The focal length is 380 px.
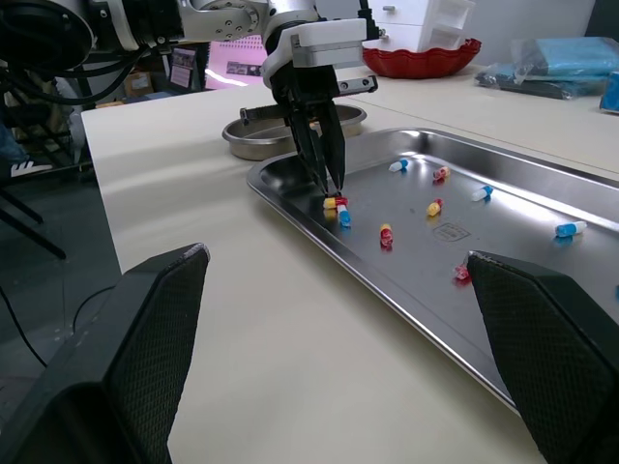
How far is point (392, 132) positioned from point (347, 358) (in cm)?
26.3

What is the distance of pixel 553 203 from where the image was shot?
0.296m

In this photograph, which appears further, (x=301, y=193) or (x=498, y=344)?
(x=301, y=193)

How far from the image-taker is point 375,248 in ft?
0.857

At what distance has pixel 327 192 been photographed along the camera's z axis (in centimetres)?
32.1

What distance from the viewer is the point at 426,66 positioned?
718mm

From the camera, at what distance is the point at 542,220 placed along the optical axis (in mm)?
279

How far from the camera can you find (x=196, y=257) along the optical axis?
9.3 centimetres

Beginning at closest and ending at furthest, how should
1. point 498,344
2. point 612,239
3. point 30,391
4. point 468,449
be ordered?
1. point 30,391
2. point 498,344
3. point 468,449
4. point 612,239

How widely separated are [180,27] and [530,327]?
35.8 centimetres

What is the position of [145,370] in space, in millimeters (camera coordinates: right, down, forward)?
(-28, 23, 63)

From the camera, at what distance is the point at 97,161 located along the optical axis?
448 mm

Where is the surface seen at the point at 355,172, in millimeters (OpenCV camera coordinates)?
(44, -60, 368)

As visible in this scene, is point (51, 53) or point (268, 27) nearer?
point (51, 53)

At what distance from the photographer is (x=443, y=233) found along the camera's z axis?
276 mm

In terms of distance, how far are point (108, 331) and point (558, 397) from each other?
78mm

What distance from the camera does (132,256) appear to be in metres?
0.274

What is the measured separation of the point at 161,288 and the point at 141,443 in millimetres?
26

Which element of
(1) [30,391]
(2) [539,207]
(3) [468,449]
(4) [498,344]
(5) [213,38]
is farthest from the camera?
(5) [213,38]

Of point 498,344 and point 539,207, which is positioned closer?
point 498,344

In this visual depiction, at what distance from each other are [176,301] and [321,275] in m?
0.166

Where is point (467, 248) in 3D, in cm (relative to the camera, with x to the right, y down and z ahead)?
(10.8, 1.0, 25.7)

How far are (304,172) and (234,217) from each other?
0.081 m
